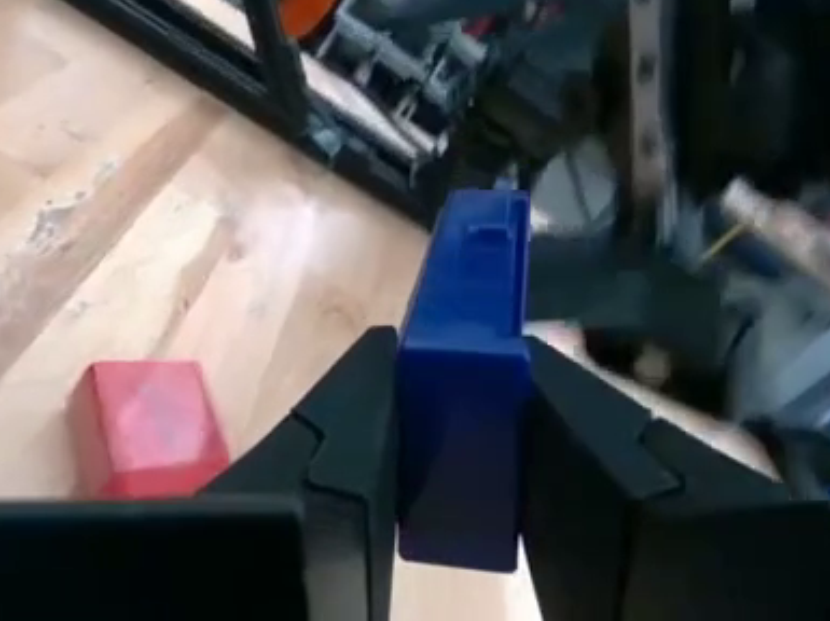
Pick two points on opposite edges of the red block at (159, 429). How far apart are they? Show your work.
Actual size ≈ 4.8 cm
Opposite edges: (78, 429), (218, 429)
Size in the image = 218 - 78 = 140 px
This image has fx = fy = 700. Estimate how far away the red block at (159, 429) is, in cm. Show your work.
Depth = focal length × actual size / size in the image = 700 × 4.8 / 140 = 24.0 cm
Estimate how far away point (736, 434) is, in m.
0.595
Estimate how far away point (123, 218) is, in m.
0.354
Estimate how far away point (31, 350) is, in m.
0.267
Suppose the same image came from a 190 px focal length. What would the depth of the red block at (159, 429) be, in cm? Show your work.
Depth = focal length × actual size / size in the image = 190 × 4.8 / 140 = 6.5 cm
